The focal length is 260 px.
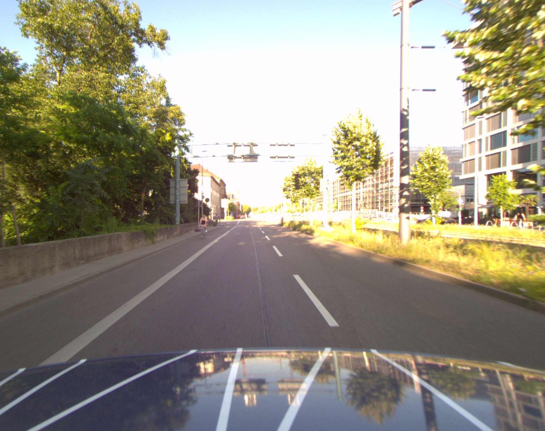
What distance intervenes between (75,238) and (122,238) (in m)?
1.68

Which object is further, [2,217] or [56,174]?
[56,174]

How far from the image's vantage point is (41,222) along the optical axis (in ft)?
28.0

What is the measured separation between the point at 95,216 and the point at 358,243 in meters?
11.1

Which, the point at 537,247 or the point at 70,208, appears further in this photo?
the point at 537,247

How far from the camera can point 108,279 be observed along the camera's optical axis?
253 inches

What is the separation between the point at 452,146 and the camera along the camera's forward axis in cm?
8329

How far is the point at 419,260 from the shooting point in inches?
322

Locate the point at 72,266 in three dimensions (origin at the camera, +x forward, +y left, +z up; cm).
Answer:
(649, 554, -140)

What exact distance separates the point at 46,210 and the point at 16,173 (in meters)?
2.22

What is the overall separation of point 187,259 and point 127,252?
258 cm

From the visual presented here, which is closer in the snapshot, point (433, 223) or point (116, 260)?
point (116, 260)

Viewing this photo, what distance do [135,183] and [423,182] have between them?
82.8 feet

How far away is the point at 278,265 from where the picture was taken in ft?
27.7

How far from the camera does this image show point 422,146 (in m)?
82.5

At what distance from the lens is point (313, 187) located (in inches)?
968

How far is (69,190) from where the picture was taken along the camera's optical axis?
812 centimetres

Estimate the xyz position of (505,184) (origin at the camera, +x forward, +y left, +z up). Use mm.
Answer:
(36143, -28099, 3743)

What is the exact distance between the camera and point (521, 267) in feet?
24.7

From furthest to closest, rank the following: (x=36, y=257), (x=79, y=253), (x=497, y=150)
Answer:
(x=497, y=150)
(x=79, y=253)
(x=36, y=257)

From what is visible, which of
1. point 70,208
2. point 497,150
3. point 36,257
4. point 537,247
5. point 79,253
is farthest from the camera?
point 497,150

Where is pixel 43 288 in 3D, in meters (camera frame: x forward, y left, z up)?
(5.14, 5.09, -1.62)

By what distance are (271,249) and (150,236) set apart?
229 inches
